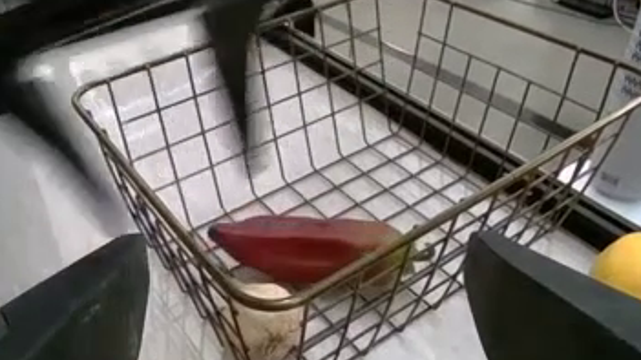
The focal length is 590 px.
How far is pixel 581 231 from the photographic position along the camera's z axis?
1.447 ft

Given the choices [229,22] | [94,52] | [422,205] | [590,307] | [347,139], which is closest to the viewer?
[590,307]

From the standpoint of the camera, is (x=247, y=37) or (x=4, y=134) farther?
(x=4, y=134)

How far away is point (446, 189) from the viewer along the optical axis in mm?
484

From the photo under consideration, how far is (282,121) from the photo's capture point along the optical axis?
56.7 centimetres

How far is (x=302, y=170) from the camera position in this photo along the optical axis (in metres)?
0.51

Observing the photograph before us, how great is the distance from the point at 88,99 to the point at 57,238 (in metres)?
0.20

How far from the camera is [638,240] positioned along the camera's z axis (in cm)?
37.0

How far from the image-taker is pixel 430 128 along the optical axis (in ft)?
1.75

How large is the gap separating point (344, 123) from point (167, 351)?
10.94 inches

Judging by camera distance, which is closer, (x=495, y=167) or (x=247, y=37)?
(x=247, y=37)

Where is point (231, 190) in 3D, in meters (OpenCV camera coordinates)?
(-0.074, 0.009, 0.483)

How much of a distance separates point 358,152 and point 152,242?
0.19 m

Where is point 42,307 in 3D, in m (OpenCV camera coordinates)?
(-0.035, 0.016, 0.073)

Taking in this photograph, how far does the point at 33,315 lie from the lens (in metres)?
0.07

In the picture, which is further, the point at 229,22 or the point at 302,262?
the point at 302,262

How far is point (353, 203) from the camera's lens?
18.53 inches

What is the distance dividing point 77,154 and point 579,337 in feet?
0.64

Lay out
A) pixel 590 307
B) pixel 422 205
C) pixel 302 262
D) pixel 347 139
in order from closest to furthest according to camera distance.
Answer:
pixel 590 307 → pixel 302 262 → pixel 422 205 → pixel 347 139

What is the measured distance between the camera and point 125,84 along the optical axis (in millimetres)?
623

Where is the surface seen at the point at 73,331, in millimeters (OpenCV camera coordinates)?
(-32, 19, 73)

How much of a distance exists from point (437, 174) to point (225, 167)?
0.18 meters

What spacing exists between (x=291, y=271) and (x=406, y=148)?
193 mm
